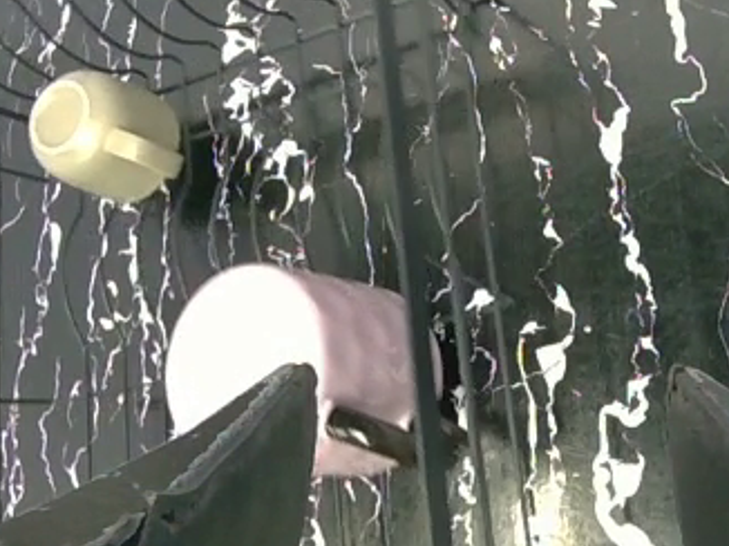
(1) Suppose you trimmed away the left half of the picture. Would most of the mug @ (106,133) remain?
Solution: no
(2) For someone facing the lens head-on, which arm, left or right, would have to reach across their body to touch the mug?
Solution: left
